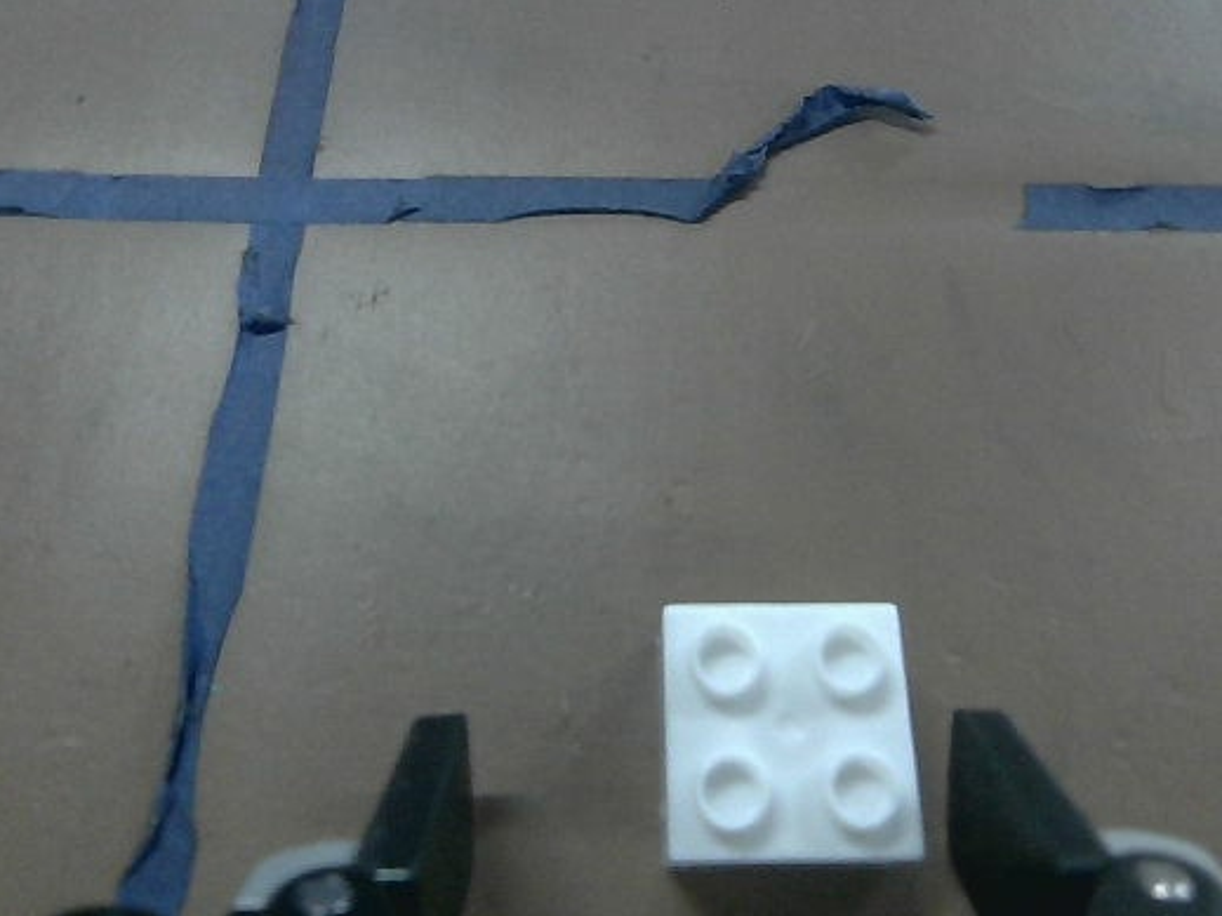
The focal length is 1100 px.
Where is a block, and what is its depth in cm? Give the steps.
Position in the image: (787, 698)
Edge pixels: (790, 606), (795, 863)
Size in pixels = √((795 - 790)² + (863 - 606)²) = 257 px
Real size ≈ 3.1 cm
Depth = focal length · real size / size in pixels = 1100 · 3.1 / 257 = 13.3 cm
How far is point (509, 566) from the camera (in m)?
0.170
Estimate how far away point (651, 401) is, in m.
0.183
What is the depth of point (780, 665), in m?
0.143
